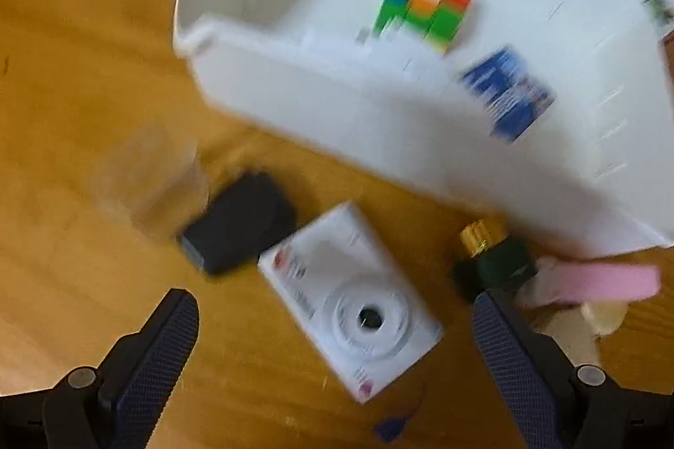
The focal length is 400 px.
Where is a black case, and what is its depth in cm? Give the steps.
Pixel: (239, 224)
Endpoints: (190, 261), (283, 191)
Apparent size = √((283 - 190)² + (261 - 191)²) = 116 px
Real size ≈ 5.8 cm
Distance from the camera = focal length × real size / apparent size = 400 × 5.8 / 116 = 20.0 cm
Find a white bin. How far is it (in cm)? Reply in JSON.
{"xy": [435, 155], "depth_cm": 17.8}
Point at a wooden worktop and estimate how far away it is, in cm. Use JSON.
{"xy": [4, 155], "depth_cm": 19.7}
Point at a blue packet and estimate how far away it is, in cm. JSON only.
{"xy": [510, 93], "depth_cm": 23.6}
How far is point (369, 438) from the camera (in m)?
0.185
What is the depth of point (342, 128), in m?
0.187
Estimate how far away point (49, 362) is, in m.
0.166
